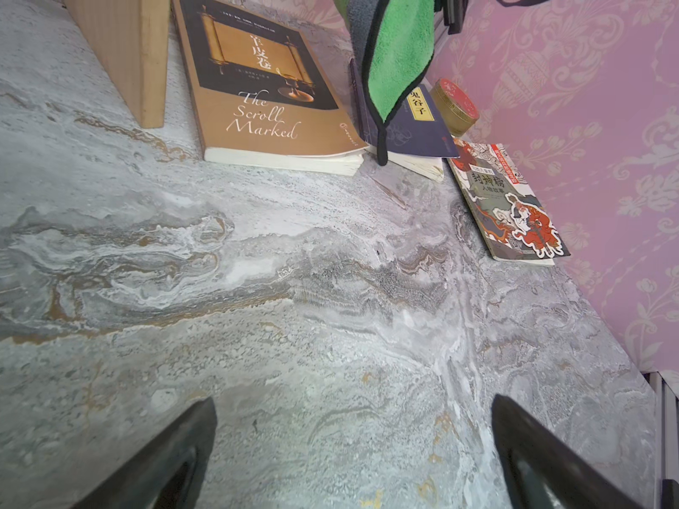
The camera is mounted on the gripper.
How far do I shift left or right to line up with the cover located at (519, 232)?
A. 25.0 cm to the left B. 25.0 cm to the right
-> B.
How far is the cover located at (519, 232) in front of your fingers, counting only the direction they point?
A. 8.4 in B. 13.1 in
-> B.
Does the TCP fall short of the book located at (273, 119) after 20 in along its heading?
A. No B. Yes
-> A.
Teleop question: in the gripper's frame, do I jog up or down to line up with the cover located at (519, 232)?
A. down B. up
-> A.
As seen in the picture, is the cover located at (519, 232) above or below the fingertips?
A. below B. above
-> B.
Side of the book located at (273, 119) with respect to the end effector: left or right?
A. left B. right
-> A.
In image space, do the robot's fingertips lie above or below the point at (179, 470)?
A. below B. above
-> B.
